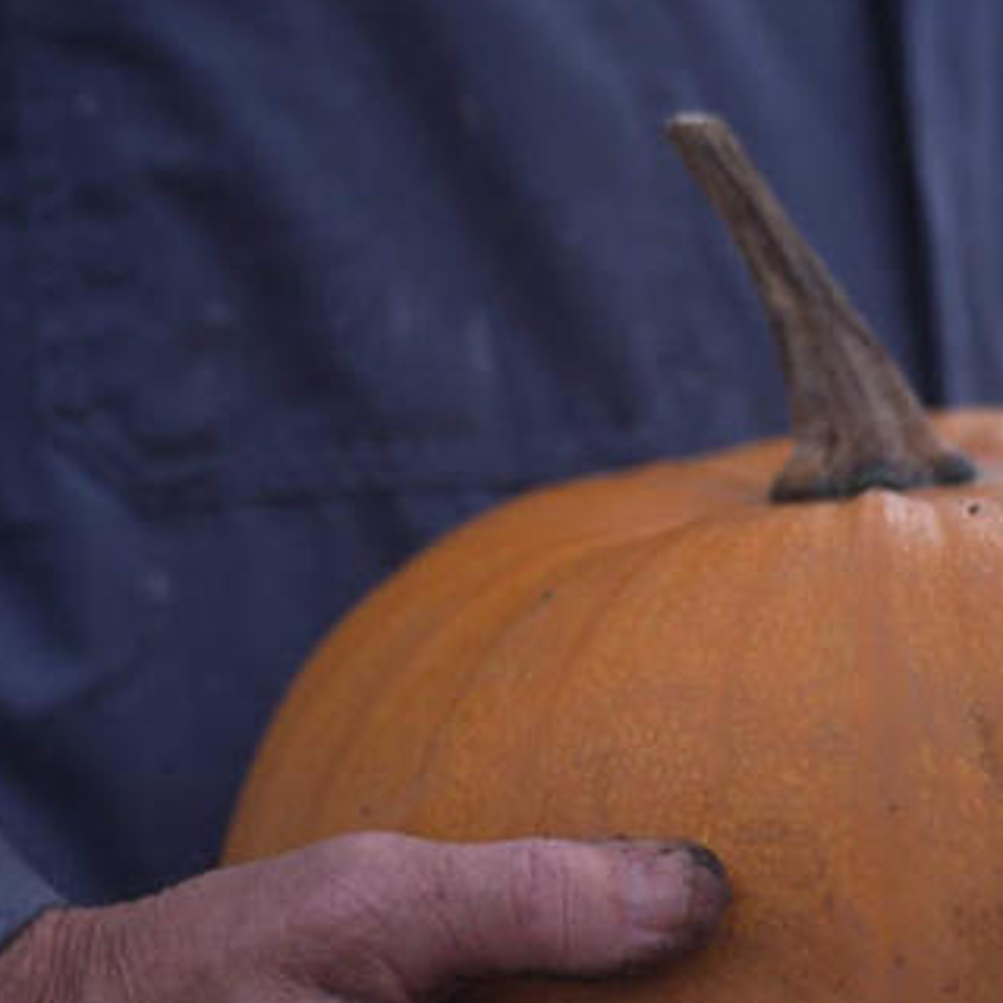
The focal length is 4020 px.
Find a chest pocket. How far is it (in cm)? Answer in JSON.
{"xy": [312, 23], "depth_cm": 79.7}
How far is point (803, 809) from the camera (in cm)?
67.6
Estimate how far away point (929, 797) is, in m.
0.678
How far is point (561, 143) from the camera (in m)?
0.822
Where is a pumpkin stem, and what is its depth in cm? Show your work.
Position in the image: (815, 344)
Endpoints: (693, 111), (897, 492)
Apparent size = sqrt((897 - 693)**2 + (492 - 111)**2) = 432 px
Physical size ~ 8.1 cm
Distance from the camera = focal length * physical size / apparent size = 4020 * 8.1 / 432 = 75.4 cm
